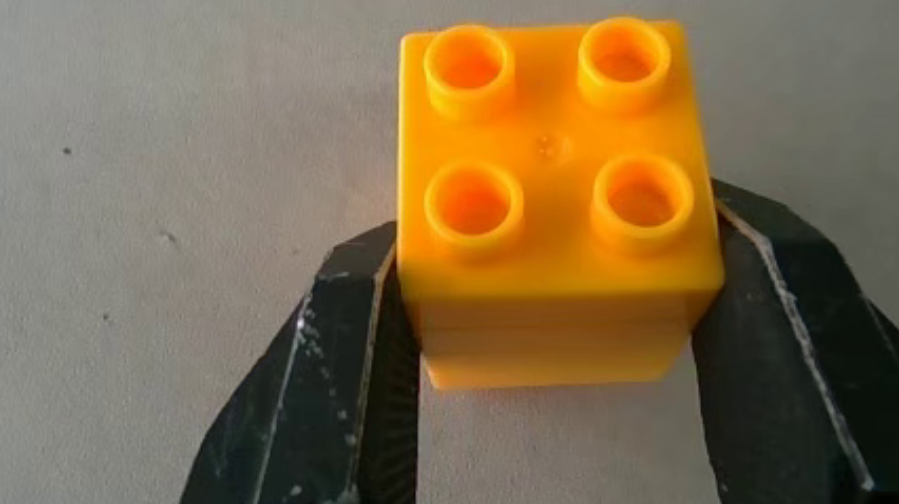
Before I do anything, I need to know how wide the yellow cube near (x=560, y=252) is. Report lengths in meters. 0.033 m
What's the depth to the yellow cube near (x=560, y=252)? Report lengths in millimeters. Roughly 84 mm.
